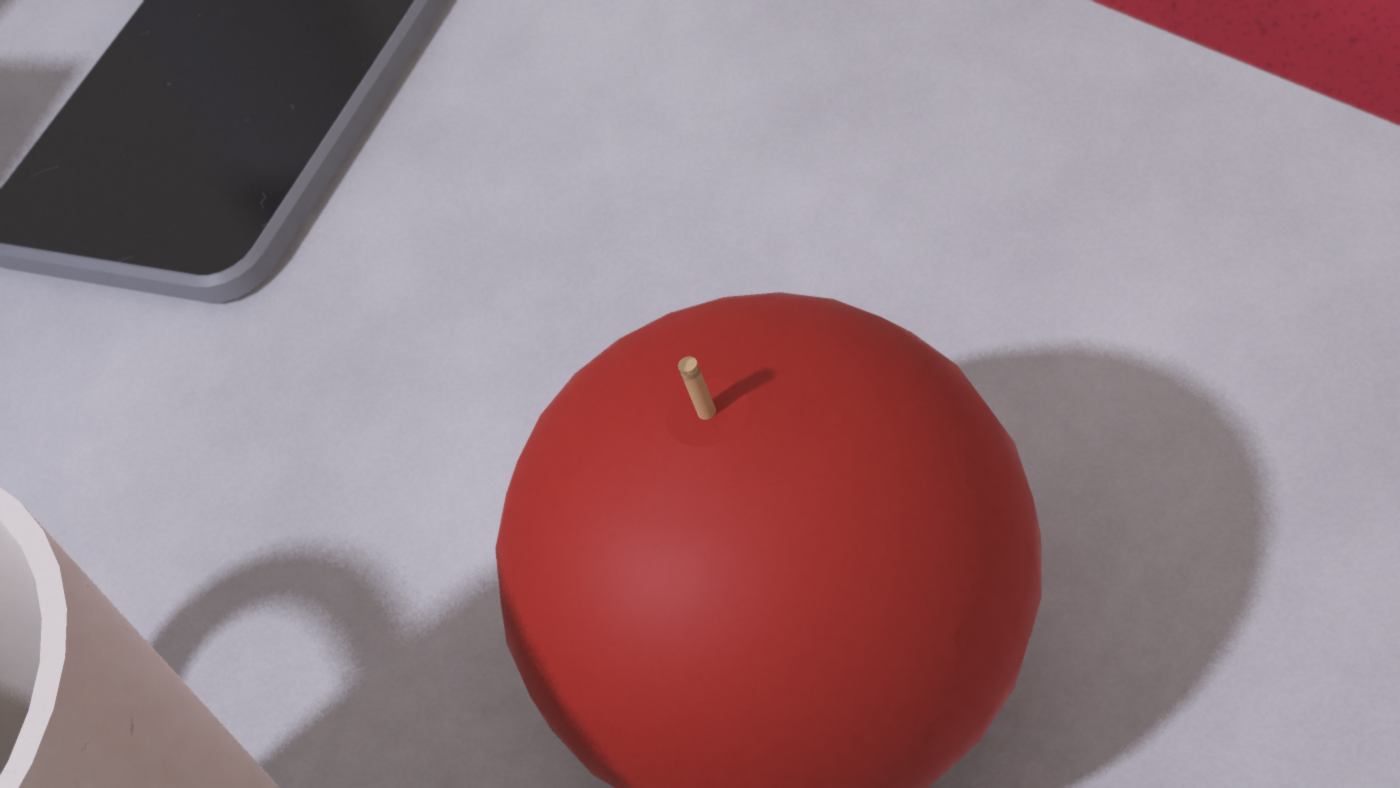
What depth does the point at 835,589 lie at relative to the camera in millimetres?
243

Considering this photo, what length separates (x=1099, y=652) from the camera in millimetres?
299

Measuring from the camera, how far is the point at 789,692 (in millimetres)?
244

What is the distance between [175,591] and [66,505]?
3.7 cm

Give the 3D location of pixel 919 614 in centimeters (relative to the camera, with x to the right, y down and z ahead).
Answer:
(2.8, 2.8, 24.6)

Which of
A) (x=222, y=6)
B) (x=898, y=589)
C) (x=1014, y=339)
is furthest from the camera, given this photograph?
(x=222, y=6)

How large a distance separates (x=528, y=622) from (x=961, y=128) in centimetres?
16.1

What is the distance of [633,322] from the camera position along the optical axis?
367 millimetres

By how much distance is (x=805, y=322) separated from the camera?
0.265 m

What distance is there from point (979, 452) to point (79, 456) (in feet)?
0.666

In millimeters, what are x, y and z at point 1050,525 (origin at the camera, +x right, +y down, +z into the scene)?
(58, 22, 316)

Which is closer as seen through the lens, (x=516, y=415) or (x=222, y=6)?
(x=516, y=415)

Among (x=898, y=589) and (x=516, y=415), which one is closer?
(x=898, y=589)

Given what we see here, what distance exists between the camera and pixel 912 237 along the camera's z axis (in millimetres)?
363

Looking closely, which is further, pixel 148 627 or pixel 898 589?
pixel 148 627

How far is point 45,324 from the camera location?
1.344 ft

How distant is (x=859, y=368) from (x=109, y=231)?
0.703 feet

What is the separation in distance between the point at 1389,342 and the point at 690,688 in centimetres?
14.6

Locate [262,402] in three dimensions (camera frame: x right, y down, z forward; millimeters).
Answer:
(-86, 2, 379)

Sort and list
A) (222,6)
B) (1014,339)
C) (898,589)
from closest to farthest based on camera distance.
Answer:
(898,589), (1014,339), (222,6)

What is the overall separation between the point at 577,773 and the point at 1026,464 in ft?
0.298

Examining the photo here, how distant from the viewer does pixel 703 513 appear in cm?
24.6

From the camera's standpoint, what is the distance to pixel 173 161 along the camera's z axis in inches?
16.52
